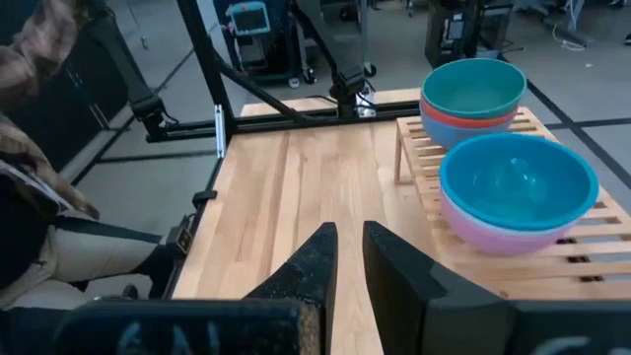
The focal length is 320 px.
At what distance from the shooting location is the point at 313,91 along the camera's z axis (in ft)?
9.81

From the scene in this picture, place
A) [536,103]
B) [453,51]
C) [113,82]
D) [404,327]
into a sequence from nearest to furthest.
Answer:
[404,327], [536,103], [453,51], [113,82]

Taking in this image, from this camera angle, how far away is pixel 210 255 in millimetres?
658

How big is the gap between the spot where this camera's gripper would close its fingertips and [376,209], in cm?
59.8

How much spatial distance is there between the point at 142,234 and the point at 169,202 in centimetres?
111.6

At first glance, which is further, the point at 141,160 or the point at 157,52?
the point at 157,52

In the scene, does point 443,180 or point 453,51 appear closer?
point 443,180

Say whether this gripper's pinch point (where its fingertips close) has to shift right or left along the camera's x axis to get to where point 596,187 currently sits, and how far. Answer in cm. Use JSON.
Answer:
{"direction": "right", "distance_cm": 27.3}

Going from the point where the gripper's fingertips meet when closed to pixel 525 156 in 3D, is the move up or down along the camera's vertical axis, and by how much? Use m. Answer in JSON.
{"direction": "up", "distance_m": 0.047}

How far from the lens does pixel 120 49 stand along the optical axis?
862 millimetres

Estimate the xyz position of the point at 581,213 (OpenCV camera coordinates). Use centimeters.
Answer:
(25.2, 3.3, 30.0)

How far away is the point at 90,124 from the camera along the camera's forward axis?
279.5 cm

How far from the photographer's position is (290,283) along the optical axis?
0.06 meters

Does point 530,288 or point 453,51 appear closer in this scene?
point 530,288

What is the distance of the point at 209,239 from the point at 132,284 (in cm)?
99.6

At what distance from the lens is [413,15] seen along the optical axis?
13.919 ft

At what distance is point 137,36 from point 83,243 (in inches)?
186.15

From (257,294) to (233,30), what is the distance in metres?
3.06

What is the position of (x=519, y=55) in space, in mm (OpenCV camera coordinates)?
(1949, -1190, 3030)

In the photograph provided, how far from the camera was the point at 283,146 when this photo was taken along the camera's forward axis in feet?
3.00

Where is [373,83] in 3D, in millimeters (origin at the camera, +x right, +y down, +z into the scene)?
(520, -883, 2921)

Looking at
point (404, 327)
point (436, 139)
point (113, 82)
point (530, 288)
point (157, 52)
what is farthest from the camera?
point (157, 52)

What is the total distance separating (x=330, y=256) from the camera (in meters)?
0.08

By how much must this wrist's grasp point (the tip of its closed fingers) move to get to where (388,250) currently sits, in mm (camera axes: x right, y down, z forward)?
(8, 0, -29)

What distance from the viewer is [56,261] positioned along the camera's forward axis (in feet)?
2.75

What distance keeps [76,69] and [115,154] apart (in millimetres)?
850

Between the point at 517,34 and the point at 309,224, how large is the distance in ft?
12.67
